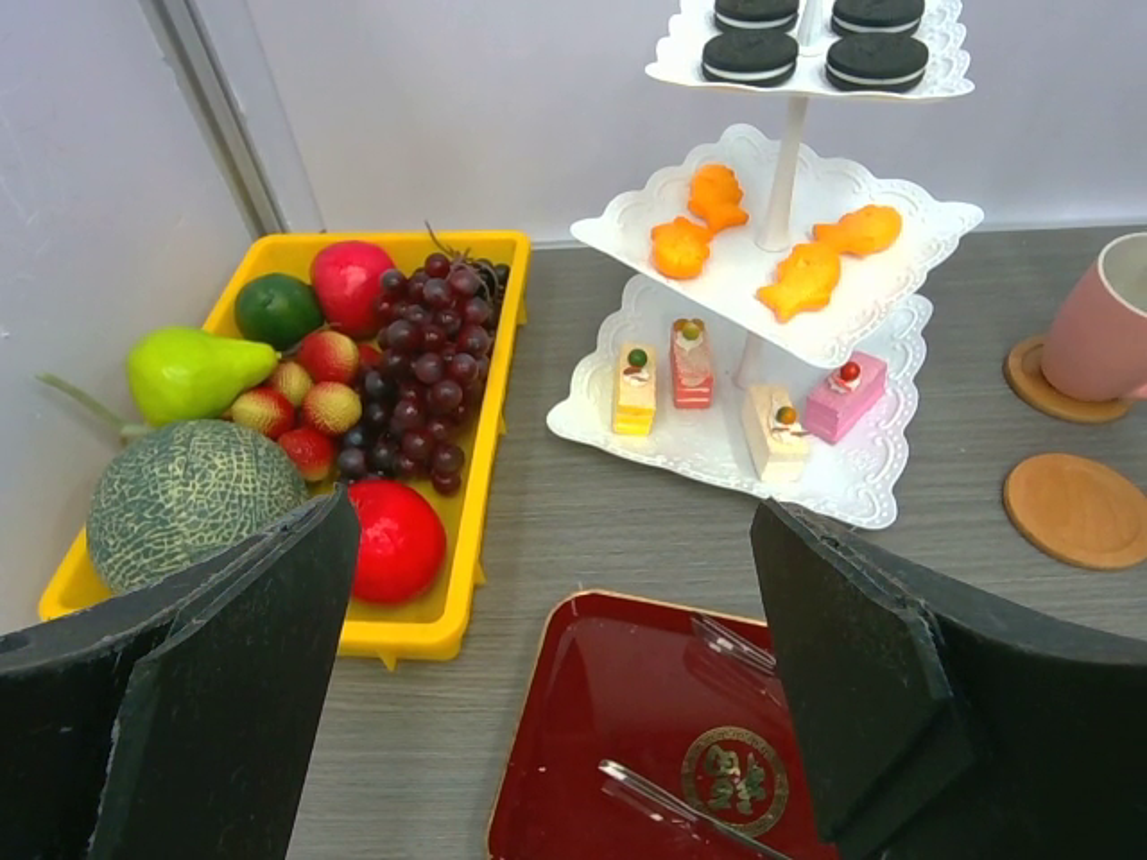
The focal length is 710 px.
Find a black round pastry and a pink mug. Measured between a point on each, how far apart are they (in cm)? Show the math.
Black round pastry: pixel (870, 61), depth ≈ 32.5 cm
Pink mug: pixel (1094, 362), depth ≈ 47.9 cm
Offset in the image plane ≈ 25.3 cm
Depth offset = 47.9 - 32.5 = 15.4 cm
Straight-line distance = √(offset in the image plane² + depth offset²) = √(25.3² + 15.4²) = 29.6 cm
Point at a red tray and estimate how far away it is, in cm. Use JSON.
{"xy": [631, 688], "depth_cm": 40.6}
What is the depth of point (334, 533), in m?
0.135
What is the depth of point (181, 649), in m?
0.080
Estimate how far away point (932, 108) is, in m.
0.615
